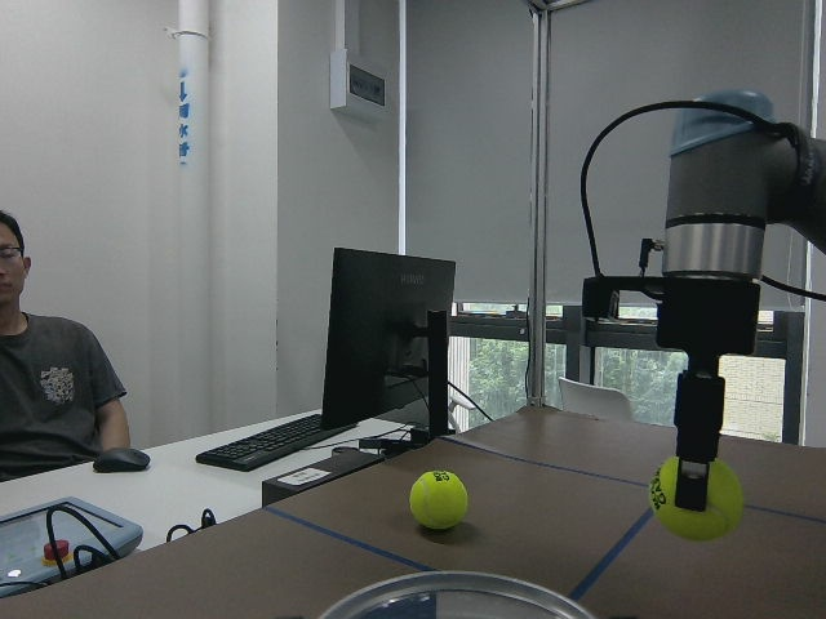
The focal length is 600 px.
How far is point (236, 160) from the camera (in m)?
2.51
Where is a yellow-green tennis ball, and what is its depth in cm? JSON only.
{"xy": [436, 493], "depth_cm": 68.5}
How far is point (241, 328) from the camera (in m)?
2.51
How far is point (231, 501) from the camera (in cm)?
104.9
